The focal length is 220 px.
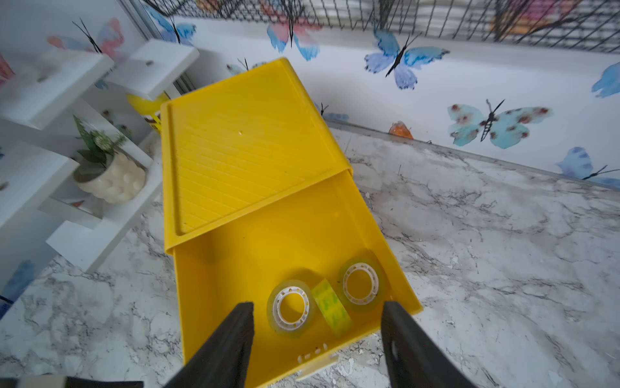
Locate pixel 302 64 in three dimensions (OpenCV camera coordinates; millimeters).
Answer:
(-20, -269, 488)

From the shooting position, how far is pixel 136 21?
531 mm

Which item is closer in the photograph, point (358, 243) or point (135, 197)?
point (358, 243)

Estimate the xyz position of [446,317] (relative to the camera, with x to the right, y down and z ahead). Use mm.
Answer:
(206, 177, 331)

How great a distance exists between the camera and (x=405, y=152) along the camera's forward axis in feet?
1.573

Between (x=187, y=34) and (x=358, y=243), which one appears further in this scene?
(x=187, y=34)

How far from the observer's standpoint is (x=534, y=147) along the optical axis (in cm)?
41.5

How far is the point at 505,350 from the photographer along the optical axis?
30.5 centimetres

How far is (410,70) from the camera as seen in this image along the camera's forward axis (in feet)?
1.333

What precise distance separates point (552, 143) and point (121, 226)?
2.823 feet

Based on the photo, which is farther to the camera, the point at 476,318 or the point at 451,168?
the point at 451,168

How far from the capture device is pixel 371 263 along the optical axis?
225 mm

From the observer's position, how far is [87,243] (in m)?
0.447

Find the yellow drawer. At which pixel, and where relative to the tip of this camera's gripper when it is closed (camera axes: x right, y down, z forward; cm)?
[255,256], offset (-6.5, 1.8, 15.5)

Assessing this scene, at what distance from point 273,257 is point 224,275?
0.187ft

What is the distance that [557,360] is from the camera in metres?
0.294

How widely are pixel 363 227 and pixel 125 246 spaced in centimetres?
49.8

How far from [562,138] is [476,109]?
148mm
